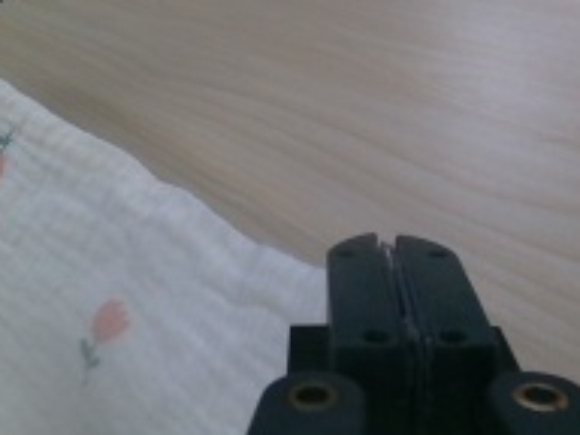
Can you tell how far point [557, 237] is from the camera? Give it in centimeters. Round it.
22 centimeters
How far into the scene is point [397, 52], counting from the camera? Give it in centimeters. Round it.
33 centimeters
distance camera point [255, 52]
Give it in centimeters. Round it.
37 centimeters
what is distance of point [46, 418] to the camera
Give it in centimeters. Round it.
22 centimeters
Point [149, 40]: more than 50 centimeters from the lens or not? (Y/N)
N
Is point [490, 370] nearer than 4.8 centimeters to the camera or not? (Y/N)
N
